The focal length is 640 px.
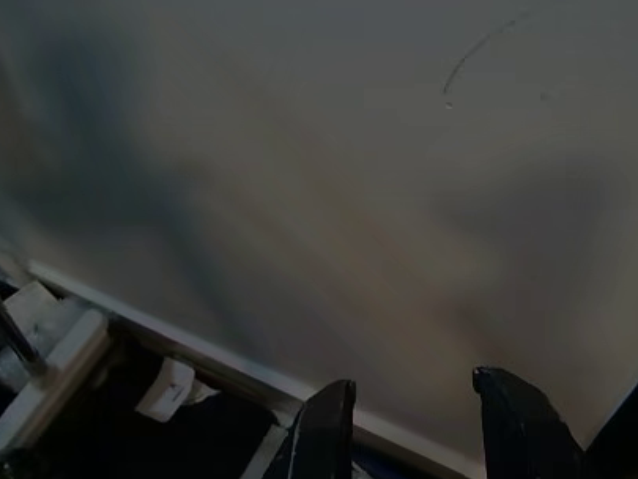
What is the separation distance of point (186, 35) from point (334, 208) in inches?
5.27

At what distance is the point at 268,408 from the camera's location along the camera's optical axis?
0.794m

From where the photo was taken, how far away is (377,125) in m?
0.340

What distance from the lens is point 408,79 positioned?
12.08 inches

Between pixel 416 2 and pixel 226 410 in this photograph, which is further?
pixel 226 410

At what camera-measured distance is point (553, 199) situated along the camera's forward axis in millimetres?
318

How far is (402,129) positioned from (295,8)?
7.9 cm

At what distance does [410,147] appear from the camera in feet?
1.114

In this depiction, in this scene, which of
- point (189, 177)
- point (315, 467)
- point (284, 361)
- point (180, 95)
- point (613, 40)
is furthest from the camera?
point (284, 361)

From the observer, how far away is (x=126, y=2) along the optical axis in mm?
366

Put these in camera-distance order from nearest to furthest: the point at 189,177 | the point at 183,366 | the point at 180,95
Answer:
1. the point at 180,95
2. the point at 189,177
3. the point at 183,366

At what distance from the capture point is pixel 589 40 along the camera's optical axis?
0.247 m

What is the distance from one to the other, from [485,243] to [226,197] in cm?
19.6

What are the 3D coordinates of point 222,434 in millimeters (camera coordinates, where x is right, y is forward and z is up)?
(-119, 791, -241)

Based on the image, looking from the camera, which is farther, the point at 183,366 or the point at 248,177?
the point at 183,366

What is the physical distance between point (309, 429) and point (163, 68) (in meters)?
0.343

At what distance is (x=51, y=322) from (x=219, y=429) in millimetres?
256

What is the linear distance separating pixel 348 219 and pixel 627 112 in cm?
19.4

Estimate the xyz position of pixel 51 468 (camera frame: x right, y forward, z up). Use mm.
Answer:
(-327, 791, -281)

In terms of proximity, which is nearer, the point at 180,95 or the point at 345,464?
the point at 345,464

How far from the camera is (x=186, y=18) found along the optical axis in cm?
35.1

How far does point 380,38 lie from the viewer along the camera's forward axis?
0.974 feet

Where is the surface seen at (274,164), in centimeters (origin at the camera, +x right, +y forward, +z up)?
(-2.8, 41.2, 4.7)
